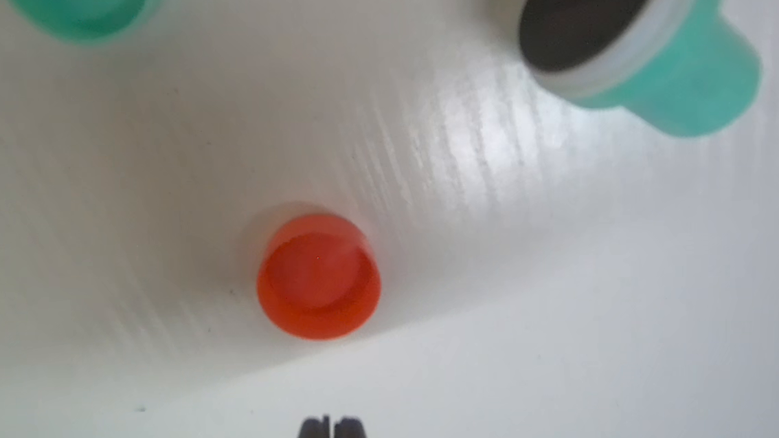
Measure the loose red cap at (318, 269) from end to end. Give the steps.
Physical size ≈ 2.8 cm
Edges: (318, 214), (318, 340)
Apparent size = 340 − 214 = 126 px
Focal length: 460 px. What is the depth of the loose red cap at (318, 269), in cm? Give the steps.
Distance from the camera = focal length × physical size / apparent size = 460 × 2.8 / 126 = 10.2 cm
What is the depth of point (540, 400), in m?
0.123
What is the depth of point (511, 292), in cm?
10.8
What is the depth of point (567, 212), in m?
0.099
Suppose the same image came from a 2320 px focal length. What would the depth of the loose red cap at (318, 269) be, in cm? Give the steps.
Distance from the camera = focal length × physical size / apparent size = 2320 × 2.8 / 126 = 51.6 cm
